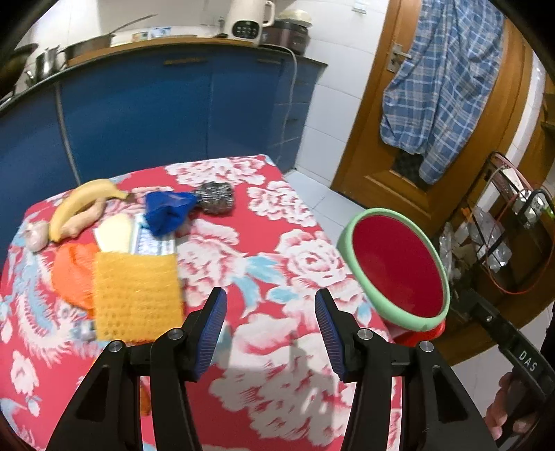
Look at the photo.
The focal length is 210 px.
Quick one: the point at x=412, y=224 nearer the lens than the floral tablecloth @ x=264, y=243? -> No.
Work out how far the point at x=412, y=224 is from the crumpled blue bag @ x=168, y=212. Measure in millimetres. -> ~439 millimetres.
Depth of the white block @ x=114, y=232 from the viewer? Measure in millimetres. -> ~208 millimetres.
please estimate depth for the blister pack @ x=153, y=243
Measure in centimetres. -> ~19.9 centimetres.
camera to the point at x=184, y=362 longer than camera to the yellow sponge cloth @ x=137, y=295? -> No.
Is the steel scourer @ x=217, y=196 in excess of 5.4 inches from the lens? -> Yes.
